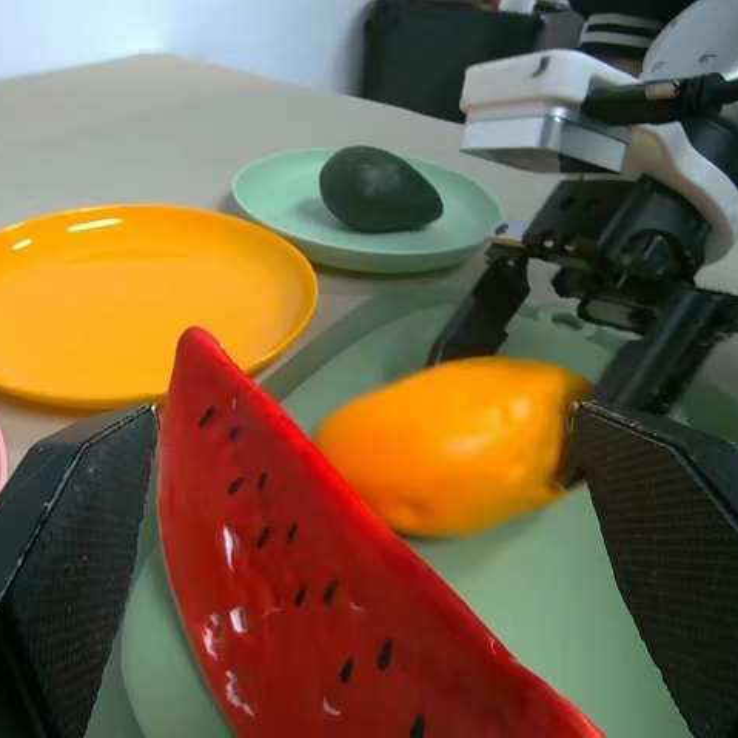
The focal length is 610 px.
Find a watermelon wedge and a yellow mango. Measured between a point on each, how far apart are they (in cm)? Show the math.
Watermelon wedge: pixel (271, 637), depth ≈ 14.8 cm
Yellow mango: pixel (453, 452), depth ≈ 19.4 cm
Offset in the image plane ≈ 6.8 cm
Depth offset = 19.4 - 14.8 = 4.6 cm
Distance = sqrt(offset in the image plane^2 + depth offset^2) = sqrt(6.8^2 + 4.6^2) = 8.2 cm
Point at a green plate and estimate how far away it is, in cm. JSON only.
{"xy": [275, 190], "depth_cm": 46.1}
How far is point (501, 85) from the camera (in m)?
0.190
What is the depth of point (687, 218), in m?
0.207
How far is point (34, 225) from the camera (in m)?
0.362
